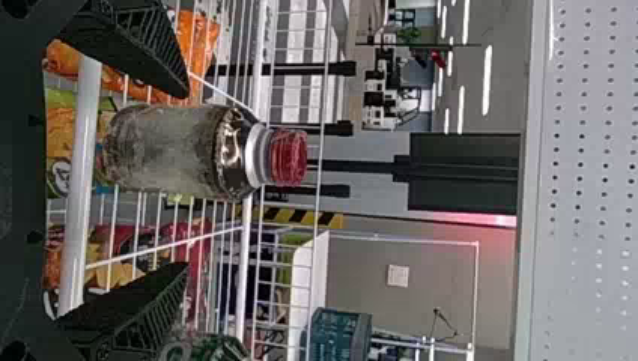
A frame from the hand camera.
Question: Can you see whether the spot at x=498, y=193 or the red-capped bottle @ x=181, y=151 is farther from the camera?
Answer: The spot at x=498, y=193 is the farther one.

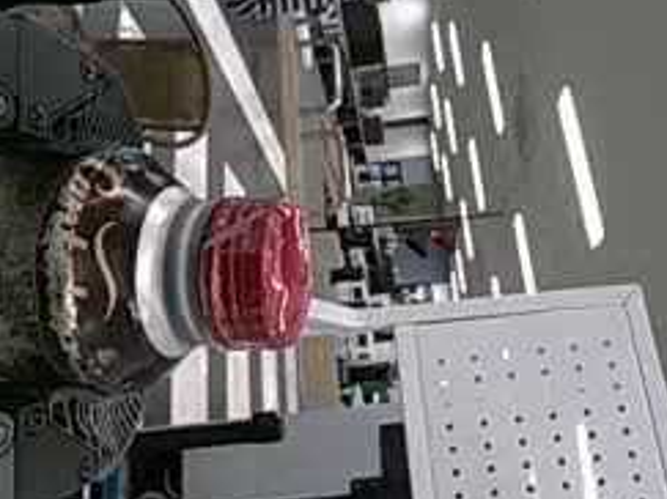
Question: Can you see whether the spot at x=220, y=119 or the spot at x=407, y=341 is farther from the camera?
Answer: The spot at x=220, y=119 is the farther one.

